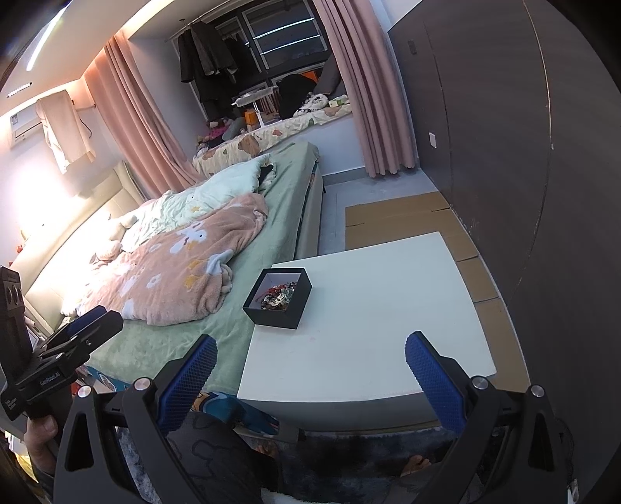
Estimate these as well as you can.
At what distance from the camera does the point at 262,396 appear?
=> Around 37.5 cm.
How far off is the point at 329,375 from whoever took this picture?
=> Around 37.3 cm.
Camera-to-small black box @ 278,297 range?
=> Around 50.4 cm.
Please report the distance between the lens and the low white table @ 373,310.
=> Around 44.3 cm.
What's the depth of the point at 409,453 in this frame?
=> Around 50.4 cm.
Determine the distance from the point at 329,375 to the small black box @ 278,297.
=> Around 20.2 cm.
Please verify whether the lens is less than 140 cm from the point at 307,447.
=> Yep.
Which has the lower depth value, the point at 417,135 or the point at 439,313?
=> The point at 439,313.
